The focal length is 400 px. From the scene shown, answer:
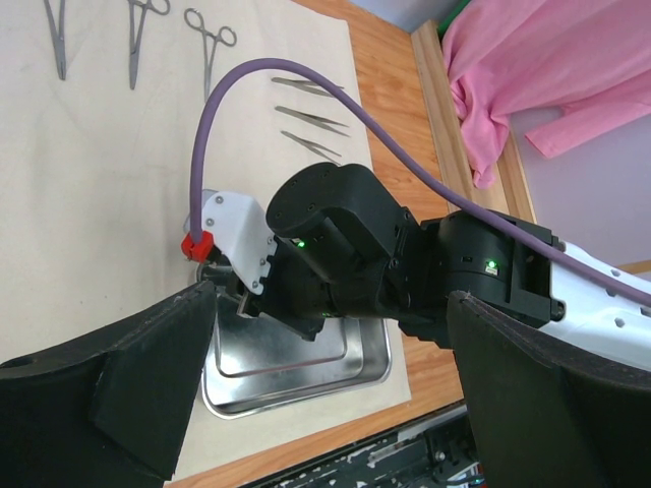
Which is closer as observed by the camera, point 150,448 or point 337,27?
point 150,448

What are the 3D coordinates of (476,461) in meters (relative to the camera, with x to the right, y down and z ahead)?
(0.220, 0.324, 0.597)

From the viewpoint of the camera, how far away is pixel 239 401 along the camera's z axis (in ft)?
1.329

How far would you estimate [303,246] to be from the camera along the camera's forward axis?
0.239 metres

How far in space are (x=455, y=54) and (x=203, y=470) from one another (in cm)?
78.7

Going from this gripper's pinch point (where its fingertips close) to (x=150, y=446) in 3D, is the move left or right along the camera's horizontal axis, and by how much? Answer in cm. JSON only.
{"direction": "left", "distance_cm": 4.5}

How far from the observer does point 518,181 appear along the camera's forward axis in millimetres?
860

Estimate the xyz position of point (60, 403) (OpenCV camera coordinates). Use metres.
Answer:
(-0.045, 0.026, 0.066)

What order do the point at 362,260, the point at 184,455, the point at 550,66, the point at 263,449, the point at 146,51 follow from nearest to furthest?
the point at 362,260 < the point at 184,455 < the point at 263,449 < the point at 146,51 < the point at 550,66

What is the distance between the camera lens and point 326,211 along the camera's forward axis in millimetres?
223

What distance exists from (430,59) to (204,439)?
0.754 meters

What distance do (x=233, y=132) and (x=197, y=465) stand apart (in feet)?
1.184

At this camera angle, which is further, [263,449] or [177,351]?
[263,449]

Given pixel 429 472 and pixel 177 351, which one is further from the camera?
pixel 429 472

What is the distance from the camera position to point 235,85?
0.499 metres

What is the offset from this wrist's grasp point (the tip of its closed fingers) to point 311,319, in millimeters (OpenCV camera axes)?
(-16, 44, 196)

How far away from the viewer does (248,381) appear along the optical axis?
1.366ft

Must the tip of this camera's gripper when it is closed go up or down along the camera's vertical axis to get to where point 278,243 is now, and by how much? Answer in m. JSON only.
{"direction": "up", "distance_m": 0.022}

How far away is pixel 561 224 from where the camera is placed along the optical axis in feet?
2.642

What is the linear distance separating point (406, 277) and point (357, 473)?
1.114 ft

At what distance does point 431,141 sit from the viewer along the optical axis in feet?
2.482

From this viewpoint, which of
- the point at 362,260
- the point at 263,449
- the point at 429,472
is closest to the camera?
the point at 362,260

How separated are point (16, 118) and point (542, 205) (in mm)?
874

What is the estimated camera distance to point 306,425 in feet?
1.461

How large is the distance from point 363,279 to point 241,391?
233 mm

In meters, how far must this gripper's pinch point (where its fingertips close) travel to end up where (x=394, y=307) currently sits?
0.110

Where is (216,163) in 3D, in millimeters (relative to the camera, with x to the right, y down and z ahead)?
(-133, -97, 456)
